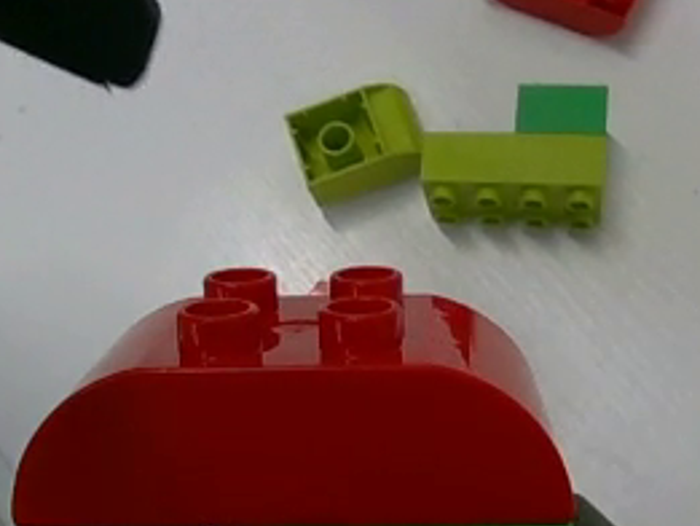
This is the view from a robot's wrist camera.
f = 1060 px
Operator: For pixel (679,489) and pixel (559,9), which is farther from the camera?
Robot: I think pixel (559,9).
Operator: Where along the depth axis is pixel (113,307), counting from the camera?
Robot: The depth is 0.413 m.
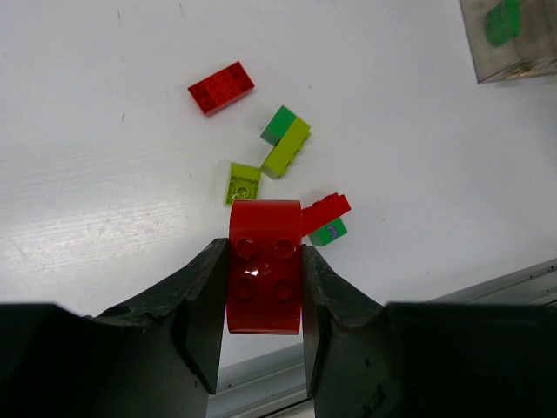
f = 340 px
Operator: For pixel (111,102) and pixel (350,262), which is farther from the camera?
Robot: I think pixel (350,262).
Operator: Where along the depth axis is pixel (485,265), counting from the camera?
Robot: The depth is 0.444 m.
